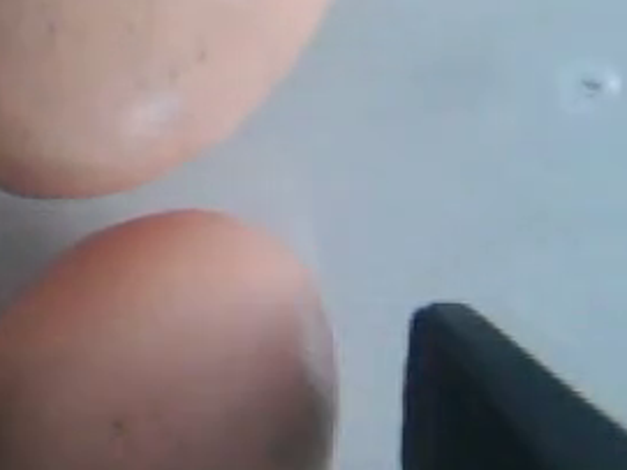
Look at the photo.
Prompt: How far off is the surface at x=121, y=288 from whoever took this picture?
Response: I'd say 0.110 m.

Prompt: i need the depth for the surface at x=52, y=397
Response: 0.106 m.

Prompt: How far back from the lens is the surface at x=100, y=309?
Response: Close to 0.109 m.

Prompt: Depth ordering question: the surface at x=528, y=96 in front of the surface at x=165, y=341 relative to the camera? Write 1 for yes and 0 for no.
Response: 0

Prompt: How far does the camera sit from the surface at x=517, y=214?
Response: 0.155 m.

